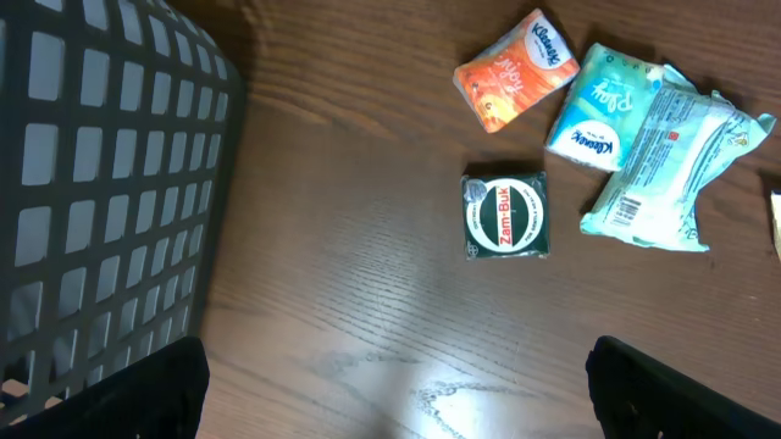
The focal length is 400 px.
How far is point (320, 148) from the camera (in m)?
0.337
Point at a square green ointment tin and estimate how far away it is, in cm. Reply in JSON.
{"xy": [505, 216], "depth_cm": 29.5}
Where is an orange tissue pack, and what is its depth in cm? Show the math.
Position in the image: (515, 71)
Edge pixels: (469, 103), (563, 37)
Apparent size = sqrt((563 - 469)^2 + (103 - 37)^2) = 115 px
True size ≈ 7.5 cm
Distance = focal length * true size / apparent size = 400 * 7.5 / 115 = 26.1 cm
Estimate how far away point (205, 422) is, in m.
0.398
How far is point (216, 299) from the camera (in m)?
0.376
